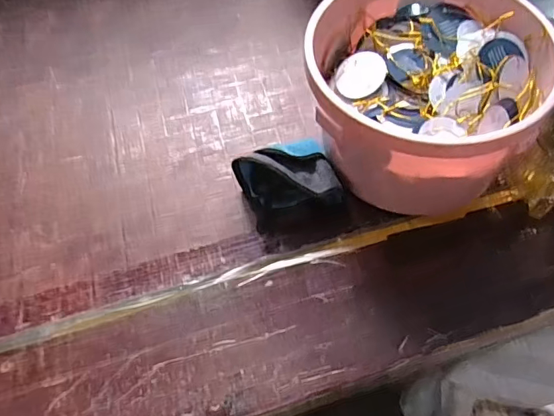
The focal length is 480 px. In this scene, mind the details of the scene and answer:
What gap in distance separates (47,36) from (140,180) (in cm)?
27.9

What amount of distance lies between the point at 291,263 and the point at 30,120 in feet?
1.140

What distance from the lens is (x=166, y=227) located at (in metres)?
0.495

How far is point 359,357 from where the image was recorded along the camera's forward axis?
15.83 inches

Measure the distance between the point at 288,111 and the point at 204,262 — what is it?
0.203m

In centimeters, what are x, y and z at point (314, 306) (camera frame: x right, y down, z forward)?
(3.6, 9.0, 43.4)

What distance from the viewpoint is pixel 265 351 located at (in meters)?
0.417

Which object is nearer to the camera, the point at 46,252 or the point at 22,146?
the point at 46,252

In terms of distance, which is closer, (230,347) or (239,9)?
(230,347)

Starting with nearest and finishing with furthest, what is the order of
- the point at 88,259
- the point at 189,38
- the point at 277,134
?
the point at 88,259 < the point at 277,134 < the point at 189,38

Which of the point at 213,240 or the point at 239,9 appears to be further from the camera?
the point at 239,9

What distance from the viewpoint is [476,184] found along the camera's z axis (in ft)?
1.454

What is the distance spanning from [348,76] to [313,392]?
0.286 meters

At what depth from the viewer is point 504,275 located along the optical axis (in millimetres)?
429

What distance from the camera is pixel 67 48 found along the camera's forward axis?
0.648m

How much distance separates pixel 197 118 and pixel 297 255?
211 mm

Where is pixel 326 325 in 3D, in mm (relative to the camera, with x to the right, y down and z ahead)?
(45, 105, 423)

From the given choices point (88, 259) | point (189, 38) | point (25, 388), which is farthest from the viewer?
point (189, 38)

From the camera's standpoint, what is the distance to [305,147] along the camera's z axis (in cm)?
49.5

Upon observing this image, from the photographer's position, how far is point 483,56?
41.9 cm

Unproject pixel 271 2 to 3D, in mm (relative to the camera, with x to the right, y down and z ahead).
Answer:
(-4, -280, 669)

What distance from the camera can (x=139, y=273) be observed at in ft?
1.540

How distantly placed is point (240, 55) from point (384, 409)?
445mm
